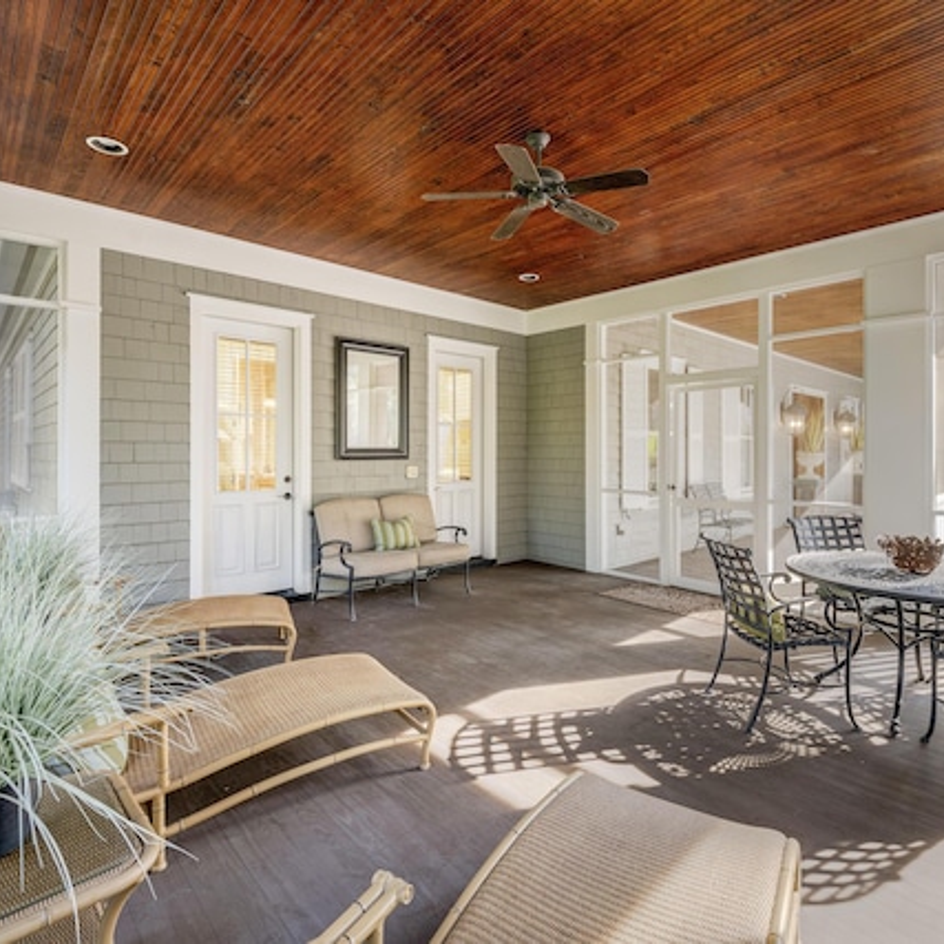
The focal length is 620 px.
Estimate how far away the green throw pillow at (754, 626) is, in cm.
317.6
